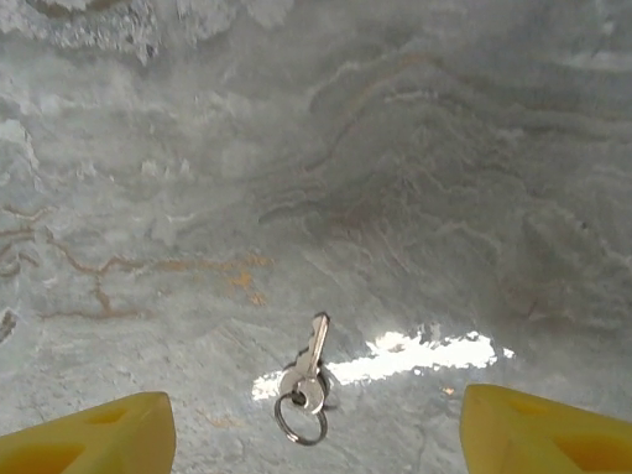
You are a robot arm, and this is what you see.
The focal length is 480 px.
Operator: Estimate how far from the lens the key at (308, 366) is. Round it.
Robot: 5 inches
